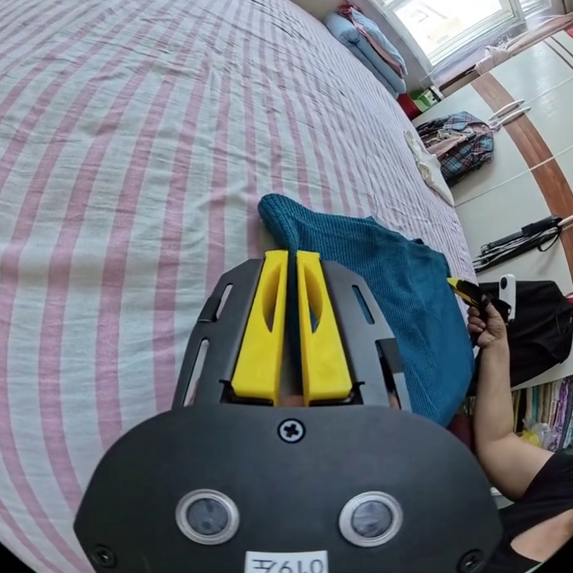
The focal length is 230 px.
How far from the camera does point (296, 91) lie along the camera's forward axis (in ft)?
1.478

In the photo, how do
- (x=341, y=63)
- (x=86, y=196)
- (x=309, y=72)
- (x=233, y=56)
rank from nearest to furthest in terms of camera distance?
(x=86, y=196)
(x=233, y=56)
(x=309, y=72)
(x=341, y=63)

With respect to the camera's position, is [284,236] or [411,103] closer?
[284,236]

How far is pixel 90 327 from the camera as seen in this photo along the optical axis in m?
0.153

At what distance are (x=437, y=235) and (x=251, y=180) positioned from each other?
2.905 ft

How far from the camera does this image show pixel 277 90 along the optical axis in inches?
15.98

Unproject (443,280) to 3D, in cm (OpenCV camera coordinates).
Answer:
(53.4, -0.2, 68.7)

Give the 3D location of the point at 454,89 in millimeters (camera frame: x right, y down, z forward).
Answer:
(2320, -2506, 1846)

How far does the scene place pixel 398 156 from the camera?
0.840 m

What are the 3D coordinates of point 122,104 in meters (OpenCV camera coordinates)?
(-0.211, -0.220, 0.186)

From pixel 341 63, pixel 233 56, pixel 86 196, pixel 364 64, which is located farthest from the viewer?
pixel 364 64

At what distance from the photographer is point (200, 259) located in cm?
23.2

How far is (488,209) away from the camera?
5.722ft

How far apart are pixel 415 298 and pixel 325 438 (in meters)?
0.510

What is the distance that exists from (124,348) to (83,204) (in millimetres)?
139

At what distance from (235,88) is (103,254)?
1.260ft

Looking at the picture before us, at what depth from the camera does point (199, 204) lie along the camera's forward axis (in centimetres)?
24.1

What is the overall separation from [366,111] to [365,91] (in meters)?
0.370

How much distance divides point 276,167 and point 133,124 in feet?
0.731

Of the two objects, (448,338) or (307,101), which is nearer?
(307,101)

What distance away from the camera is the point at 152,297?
195mm

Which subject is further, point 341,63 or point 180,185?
point 341,63

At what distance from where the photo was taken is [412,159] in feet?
3.341
